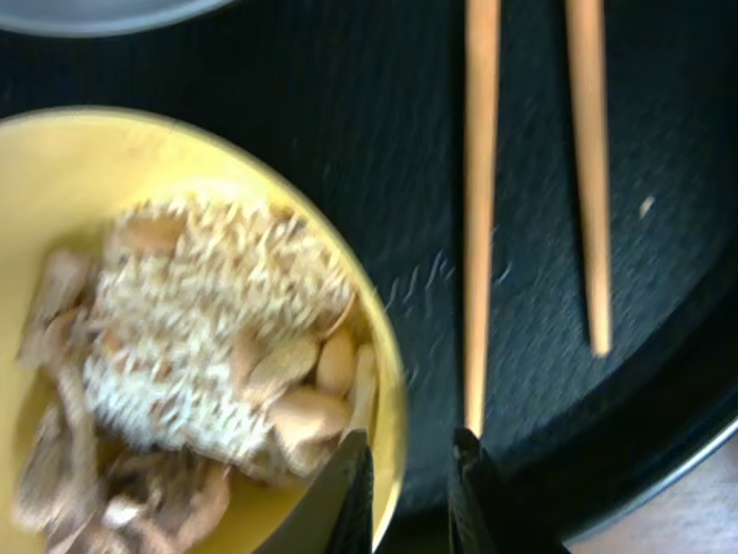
The z-distance from the camera to the surface at (320,374) is 12.8 centimetres.
The surface at (237,287) sits 13.4 centimetres from the camera.
The surface at (320,374) and the surface at (180,239) are 5.2 centimetres apart.
From the lens, the surface at (715,174) is about 12.2 centimetres away.
